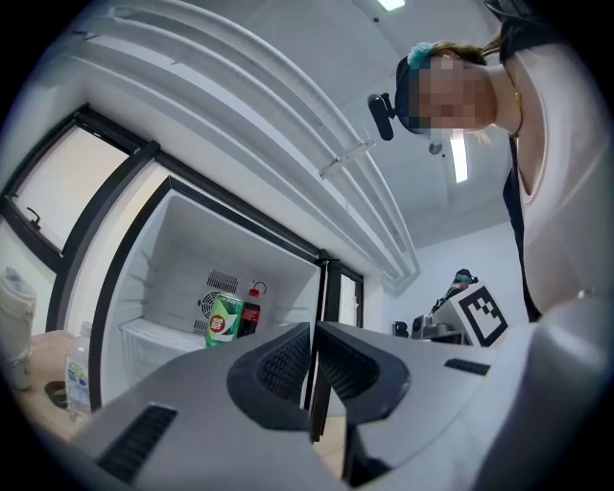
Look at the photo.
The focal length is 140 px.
I need to know which is nearer the camera, point 341,180 or point 295,329.

Comparing point 341,180 with point 295,329, the nearer to the camera is point 295,329.

How much farther from the viewer is point 436,259 than point 231,249? No need to be exact.

Point 436,259 sits deeper in the scene than point 231,249, by 1.78 m.

What is the distance between the camera and point 389,131? No need to be exact.

From the lens, point 389,131 is about 0.21 m away.

How far is point 360,267 from where the picture was taken? No need to be exact.

From the lens, point 360,267 is about 1.78 m away.

